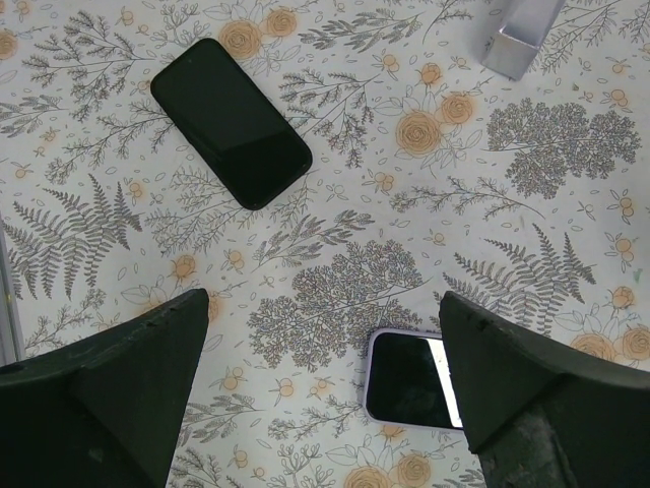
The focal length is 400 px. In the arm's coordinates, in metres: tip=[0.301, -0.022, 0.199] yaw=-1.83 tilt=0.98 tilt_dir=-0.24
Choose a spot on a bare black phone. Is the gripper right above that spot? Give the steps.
Bare black phone: at (229, 122)
Where the gripper would land: (330, 296)
Offset right in the picture ≈ -0.088 m
Offset up in the picture ≈ 0.148 m
Picture right, in the arm's axes = (cos(yaw), sin(yaw)) = (cos(-1.83), sin(-1.83)) = (-0.256, -0.967)
Picture up, in the arm's axes = (-sin(yaw), cos(yaw)) = (0.967, -0.256)
Move = offset right · picture right + offset up · picture up = -0.088 · (-0.256, -0.967) + 0.148 · (0.967, -0.256) = (0.166, 0.047) m
Goal = tip + move = (0.301, -0.022) + (0.166, 0.047) = (0.467, 0.025) m
Length of the move = √(0.166² + 0.047²) = 0.173 m
Lined up (within 0.02 m)? 0.173 ≥ 0.02, so no
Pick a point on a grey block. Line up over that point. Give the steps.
Grey block: at (523, 35)
Where the gripper would land: (330, 296)
Offset right in the picture ≈ 0.149 m
Offset up in the picture ≈ 0.202 m
Picture right, in the arm's axes = (cos(yaw), sin(yaw)) = (cos(-1.83), sin(-1.83)) = (-0.256, -0.967)
Picture up, in the arm's axes = (-sin(yaw), cos(yaw)) = (0.967, -0.256)
Move = offset right · picture right + offset up · picture up = 0.149 · (-0.256, -0.967) + 0.202 · (0.967, -0.256) = (0.157, -0.196) m
Goal = tip + move = (0.301, -0.022) + (0.157, -0.196) = (0.458, -0.218) m
Length of the move = √(0.157² + (-0.196)²) = 0.251 m
Lined up before the move (within 0.02 m)? 0.251 ≥ 0.02, so no
